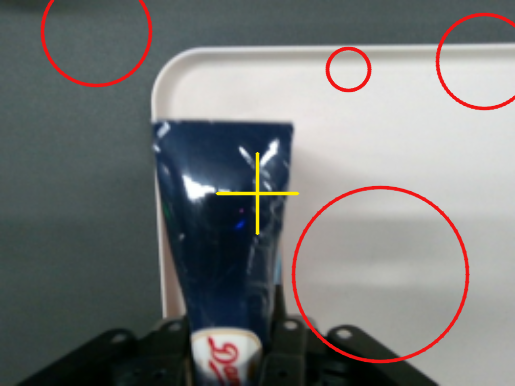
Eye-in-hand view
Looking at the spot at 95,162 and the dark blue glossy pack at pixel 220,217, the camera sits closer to the dark blue glossy pack at pixel 220,217.
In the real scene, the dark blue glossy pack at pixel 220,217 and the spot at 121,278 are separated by 0.16 meters, point to point.
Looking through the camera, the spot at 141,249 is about 0.21 meters away.
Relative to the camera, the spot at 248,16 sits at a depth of 0.19 meters.
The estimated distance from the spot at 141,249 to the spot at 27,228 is 0.08 meters.
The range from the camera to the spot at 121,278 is 0.21 meters.
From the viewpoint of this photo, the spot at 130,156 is 0.20 meters away.
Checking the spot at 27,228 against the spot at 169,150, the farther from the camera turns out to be the spot at 27,228.
